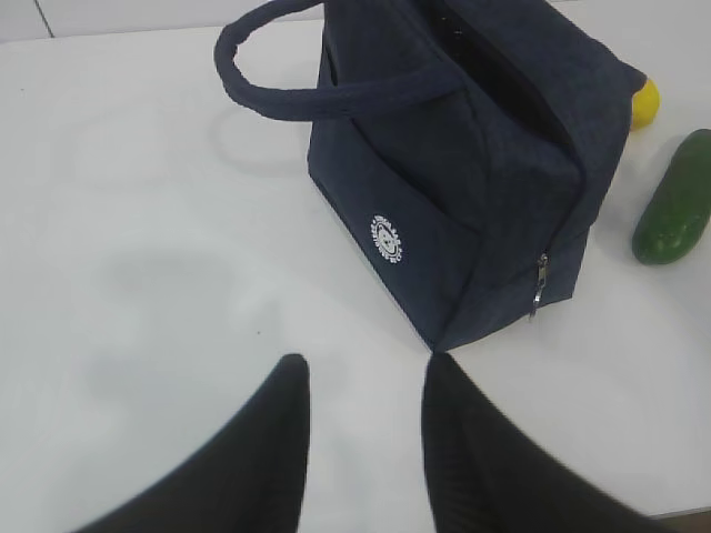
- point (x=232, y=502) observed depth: 67 mm
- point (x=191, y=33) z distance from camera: 532 mm
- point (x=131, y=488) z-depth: 281 mm
